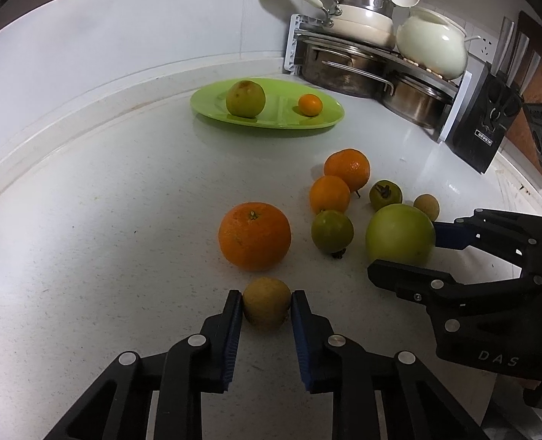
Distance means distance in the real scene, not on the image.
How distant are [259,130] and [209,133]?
6.0 centimetres

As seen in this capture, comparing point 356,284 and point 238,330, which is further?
point 356,284

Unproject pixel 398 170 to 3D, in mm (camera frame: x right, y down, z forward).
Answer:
(154, -63, 248)

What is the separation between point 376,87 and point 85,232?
22.92 inches

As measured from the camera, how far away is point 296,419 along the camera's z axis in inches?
3.29

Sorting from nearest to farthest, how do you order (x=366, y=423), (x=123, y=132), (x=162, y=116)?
(x=366, y=423) < (x=123, y=132) < (x=162, y=116)

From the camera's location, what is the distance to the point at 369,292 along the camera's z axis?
13.7cm

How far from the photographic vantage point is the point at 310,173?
0.21 metres

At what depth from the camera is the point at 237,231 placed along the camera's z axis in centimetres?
12.1

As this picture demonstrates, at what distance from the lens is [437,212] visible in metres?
0.17

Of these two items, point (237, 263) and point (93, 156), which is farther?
point (93, 156)

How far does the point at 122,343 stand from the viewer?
9.8 cm

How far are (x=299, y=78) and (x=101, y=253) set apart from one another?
0.54 m

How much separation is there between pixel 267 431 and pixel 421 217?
5.86 inches

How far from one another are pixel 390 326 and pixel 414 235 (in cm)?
5.9

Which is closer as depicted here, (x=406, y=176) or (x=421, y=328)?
(x=421, y=328)

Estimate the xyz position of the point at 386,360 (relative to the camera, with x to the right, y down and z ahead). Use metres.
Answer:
(0.041, 0.048, 0.064)

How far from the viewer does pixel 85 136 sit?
0.815 ft

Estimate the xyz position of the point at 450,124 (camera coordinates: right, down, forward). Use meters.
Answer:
(0.330, -0.184, 0.308)

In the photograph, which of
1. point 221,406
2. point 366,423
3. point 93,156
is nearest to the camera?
point 366,423

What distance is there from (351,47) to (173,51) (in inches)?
13.07

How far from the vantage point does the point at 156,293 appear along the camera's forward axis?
0.12 meters

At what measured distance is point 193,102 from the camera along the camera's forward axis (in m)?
0.27
